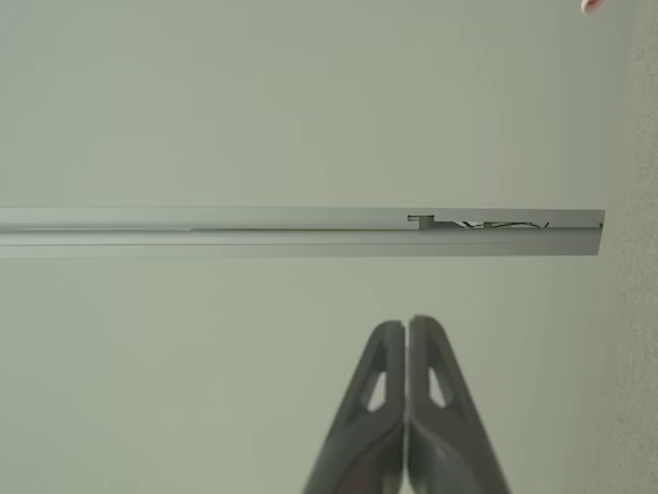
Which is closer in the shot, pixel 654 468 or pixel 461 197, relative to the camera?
pixel 654 468

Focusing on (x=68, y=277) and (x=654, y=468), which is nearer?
(x=654, y=468)

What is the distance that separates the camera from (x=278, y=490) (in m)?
0.929

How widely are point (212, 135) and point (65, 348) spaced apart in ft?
1.359

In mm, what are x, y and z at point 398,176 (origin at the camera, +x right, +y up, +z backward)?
(88, 91, -723)

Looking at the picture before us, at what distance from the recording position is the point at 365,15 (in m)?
0.662

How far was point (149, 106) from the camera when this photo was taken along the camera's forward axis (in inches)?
29.00

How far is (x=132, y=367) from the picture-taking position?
34.78 inches

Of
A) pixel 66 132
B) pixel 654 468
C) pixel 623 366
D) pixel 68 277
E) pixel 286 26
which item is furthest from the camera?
pixel 68 277

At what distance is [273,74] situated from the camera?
0.701 metres

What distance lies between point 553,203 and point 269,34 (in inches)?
16.10

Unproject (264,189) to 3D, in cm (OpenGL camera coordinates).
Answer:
(-8.5, 7.5, -75.5)

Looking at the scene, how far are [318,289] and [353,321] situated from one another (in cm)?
7.1

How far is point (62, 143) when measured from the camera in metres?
0.768

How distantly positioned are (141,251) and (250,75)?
0.954 feet

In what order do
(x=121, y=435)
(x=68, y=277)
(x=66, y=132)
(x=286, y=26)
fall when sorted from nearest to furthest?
(x=286, y=26)
(x=66, y=132)
(x=68, y=277)
(x=121, y=435)

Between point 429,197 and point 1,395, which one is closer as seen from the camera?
point 429,197

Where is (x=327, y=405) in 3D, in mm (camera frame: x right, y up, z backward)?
(-5, -241, -841)

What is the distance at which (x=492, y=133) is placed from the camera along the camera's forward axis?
687 millimetres

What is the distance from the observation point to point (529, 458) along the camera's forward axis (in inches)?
32.94

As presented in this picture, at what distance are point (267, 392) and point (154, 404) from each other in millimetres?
182

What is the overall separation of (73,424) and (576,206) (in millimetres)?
844

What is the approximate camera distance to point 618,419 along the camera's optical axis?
323 mm
